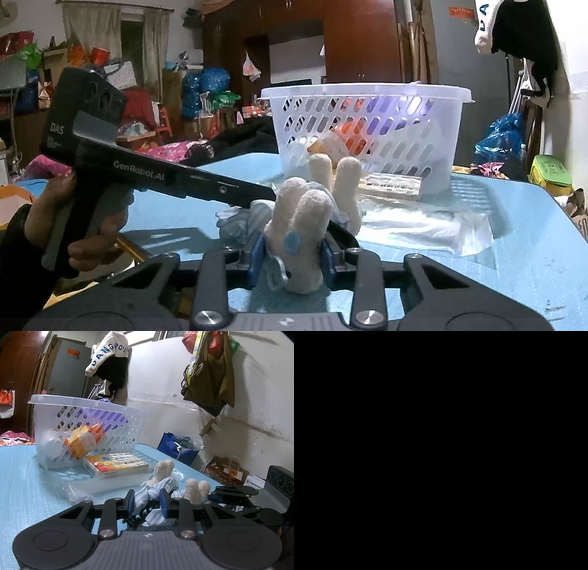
From where this photo was taken, how far away is the spot at 99,423?
Options: 0.16 m | 0.36 m | 0.24 m | 0.55 m
-> 0.24 m
camera distance: the spot at 103,454 less than the spot at 202,491?
Options: Yes | No
-> No
I need the actual distance from the spot at 134,369 to the spot at 103,454, not the on-screen one.
Options: 1.32 m | 2.78 m
-> 1.32 m
Give me the direct distance from the spot at 202,491 to the spot at 237,466.
Options: 0.68 m | 0.31 m | 0.06 m | 0.14 m
-> 0.68 m
Tell me how far into the scene the spot at 254,469 sits, measured from the camera.
Options: 1.31 m | 2.82 m | 0.28 m | 0.61 m
-> 0.61 m
What's the camera depth reading for the spot at 201,405?
Options: 1.32 m | 0.65 m
-> 0.65 m
Range to the spot at 237,466?
Options: 0.67 m | 1.38 m
-> 0.67 m
